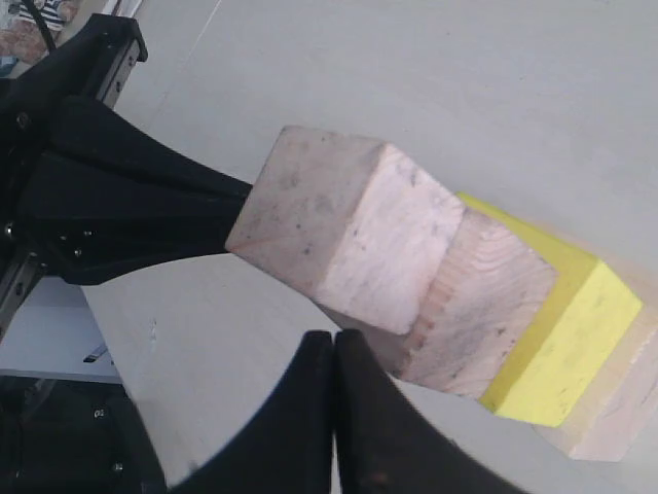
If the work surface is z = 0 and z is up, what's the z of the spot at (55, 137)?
25.9 centimetres.
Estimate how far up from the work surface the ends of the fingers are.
21.0 centimetres.
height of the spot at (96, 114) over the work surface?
25.2 centimetres.
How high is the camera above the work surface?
30.4 centimetres.
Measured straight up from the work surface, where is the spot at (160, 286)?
0.0 centimetres.
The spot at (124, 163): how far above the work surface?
24.3 centimetres.
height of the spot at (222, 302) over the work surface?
0.0 centimetres.
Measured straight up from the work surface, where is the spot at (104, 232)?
23.7 centimetres.
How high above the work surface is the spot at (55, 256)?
24.3 centimetres.
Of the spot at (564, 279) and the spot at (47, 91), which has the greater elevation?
The spot at (47, 91).
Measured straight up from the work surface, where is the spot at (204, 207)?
22.4 centimetres.
